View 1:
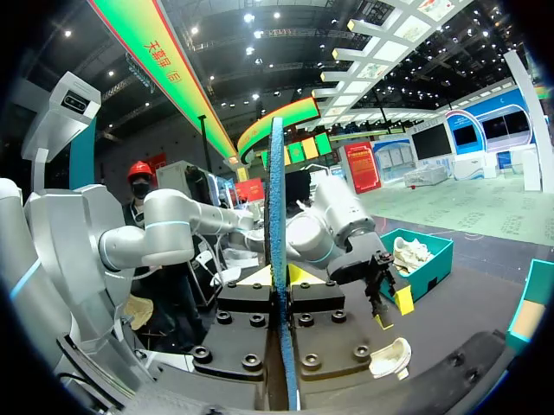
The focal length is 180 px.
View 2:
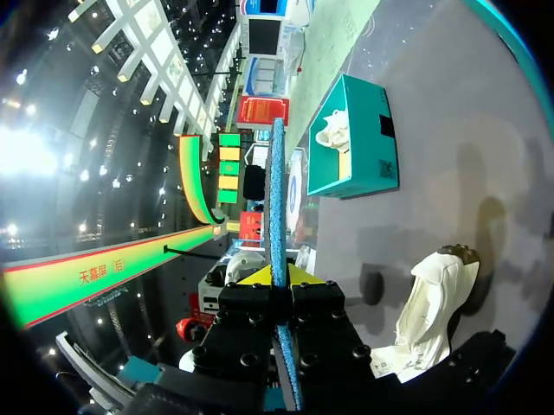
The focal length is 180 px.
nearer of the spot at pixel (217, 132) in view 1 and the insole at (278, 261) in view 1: the insole at (278, 261) in view 1
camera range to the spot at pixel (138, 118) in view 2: 15 feet
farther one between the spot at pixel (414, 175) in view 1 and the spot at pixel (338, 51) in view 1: the spot at pixel (414, 175) in view 1
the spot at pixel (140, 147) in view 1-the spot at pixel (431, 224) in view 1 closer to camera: the spot at pixel (431, 224) in view 1
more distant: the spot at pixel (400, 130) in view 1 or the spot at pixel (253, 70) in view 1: the spot at pixel (400, 130) in view 1
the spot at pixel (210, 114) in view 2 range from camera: 26 feet
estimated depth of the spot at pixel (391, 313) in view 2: 1 foot
